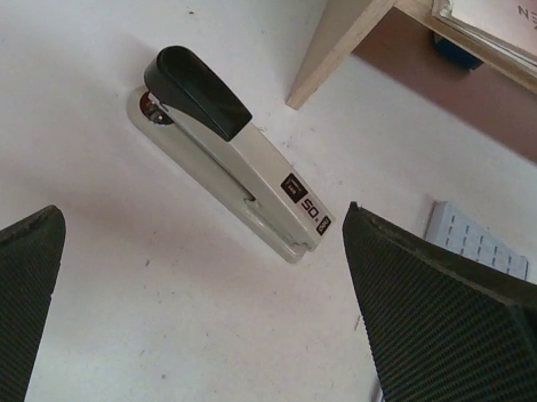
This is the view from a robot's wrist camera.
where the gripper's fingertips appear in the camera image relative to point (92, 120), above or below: Below.
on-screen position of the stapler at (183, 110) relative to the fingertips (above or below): Above.
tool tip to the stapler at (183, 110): 4.7 in.
